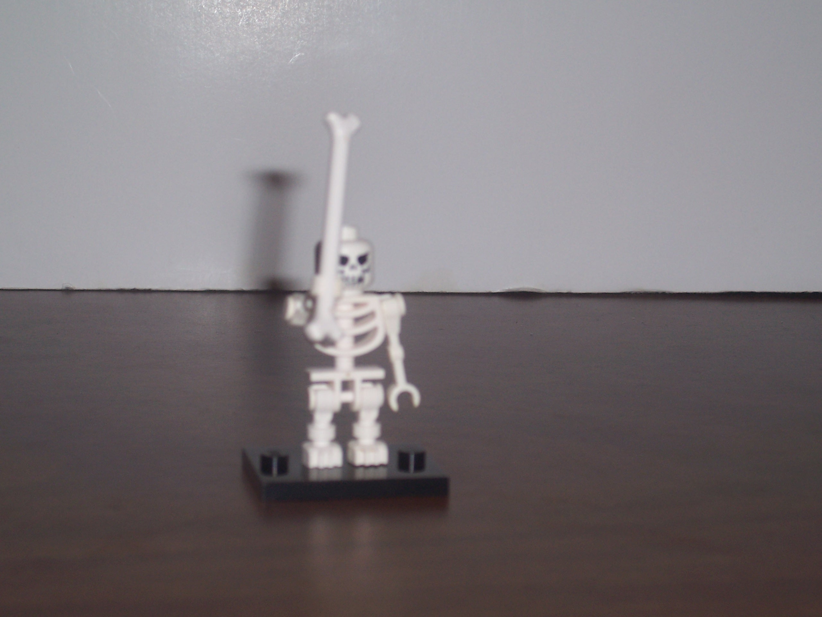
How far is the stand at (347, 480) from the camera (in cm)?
33.7
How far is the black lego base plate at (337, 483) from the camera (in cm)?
33.7
